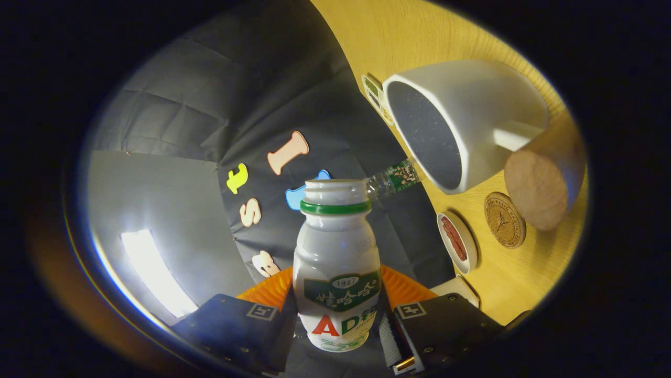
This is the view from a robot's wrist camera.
Range to the green label at (393, 178)? Measure in inches.
Answer:
13.7 inches
Depth of the small white bottle at (336, 273) from the viewer? Measure in inches.
Answer:
3.3 inches
What's the range from the camera to the spot at pixel (219, 262)? Measure in inches.
Answer:
39.6 inches
Would the spot at pixel (331, 294) be more than 2 inches from the camera in this shot? (yes/no)
Answer:
Yes
is the camera less than 9 inches away from the spot at pixel (350, 232)
(yes/no)
Answer:
Yes
Along the camera's depth axis, how much farther is the spot at pixel (323, 119) than the spot at pixel (257, 297)? Measure in inches.
Answer:
29.7 inches
